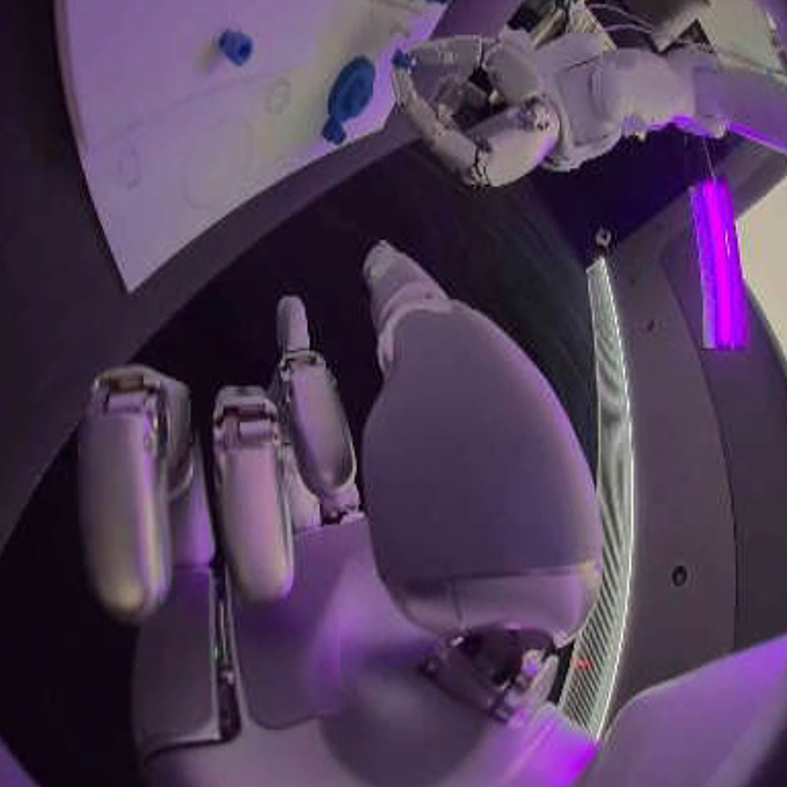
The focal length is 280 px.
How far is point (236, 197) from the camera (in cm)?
21.6
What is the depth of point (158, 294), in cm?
21.5
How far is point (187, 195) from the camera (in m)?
0.162
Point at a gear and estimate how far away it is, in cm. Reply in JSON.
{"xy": [351, 87], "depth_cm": 21.7}
